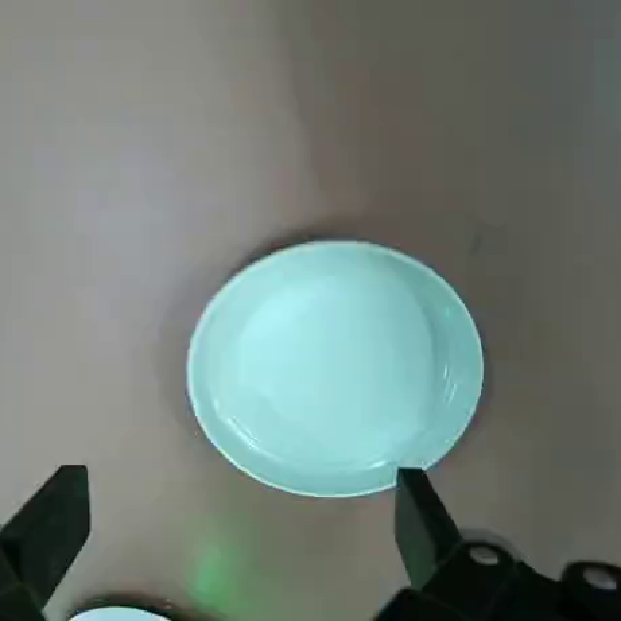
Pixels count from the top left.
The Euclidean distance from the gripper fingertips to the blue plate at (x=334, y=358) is 8.2 inches.
